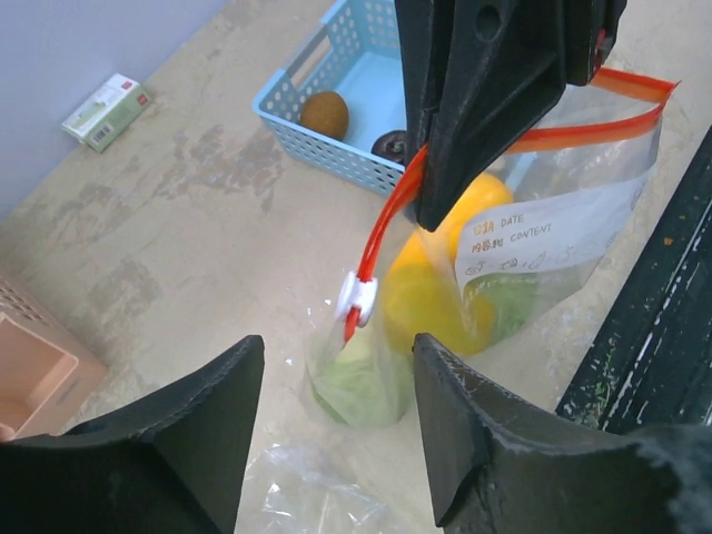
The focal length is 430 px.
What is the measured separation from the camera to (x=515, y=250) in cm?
22.8

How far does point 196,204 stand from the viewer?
53.3 centimetres

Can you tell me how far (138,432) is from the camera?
0.069 m

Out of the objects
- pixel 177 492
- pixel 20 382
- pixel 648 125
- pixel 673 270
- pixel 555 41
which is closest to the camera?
pixel 177 492

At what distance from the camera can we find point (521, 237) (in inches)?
8.81

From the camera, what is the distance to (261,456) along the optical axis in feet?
1.292

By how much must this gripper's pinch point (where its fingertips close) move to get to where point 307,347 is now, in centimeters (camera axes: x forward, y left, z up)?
(28.0, 4.5, -5.1)

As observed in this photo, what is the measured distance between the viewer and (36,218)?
1.886 feet

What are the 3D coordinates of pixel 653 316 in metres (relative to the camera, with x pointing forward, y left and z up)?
(0.382, -0.260, -0.041)

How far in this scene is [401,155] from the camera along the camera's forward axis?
43.6cm

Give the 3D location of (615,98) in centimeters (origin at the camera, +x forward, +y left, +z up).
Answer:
(20.9, -12.4, 8.4)

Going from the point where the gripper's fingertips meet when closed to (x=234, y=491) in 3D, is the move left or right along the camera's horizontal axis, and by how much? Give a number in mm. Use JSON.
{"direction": "left", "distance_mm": 25}

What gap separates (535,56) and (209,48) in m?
0.637

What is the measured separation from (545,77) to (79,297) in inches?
21.26

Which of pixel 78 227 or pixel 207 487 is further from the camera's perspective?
pixel 78 227

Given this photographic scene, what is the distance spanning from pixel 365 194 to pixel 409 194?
0.328 m

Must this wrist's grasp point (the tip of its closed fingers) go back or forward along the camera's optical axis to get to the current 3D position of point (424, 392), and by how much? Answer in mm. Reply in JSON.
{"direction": "back", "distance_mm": 22}

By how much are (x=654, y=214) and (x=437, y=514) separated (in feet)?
1.408

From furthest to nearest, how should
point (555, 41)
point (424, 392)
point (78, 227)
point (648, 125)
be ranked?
point (78, 227), point (648, 125), point (555, 41), point (424, 392)

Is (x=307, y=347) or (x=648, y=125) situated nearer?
(x=648, y=125)

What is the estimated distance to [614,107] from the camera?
209mm

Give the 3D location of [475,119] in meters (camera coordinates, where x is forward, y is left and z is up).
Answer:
(0.158, -0.042, 0.055)

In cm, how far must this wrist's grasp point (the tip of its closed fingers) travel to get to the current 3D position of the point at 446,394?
5.9

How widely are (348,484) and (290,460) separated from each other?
5.7cm

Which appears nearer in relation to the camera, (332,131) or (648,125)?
(648,125)

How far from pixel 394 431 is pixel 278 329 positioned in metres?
0.153

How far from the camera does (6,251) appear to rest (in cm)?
55.9
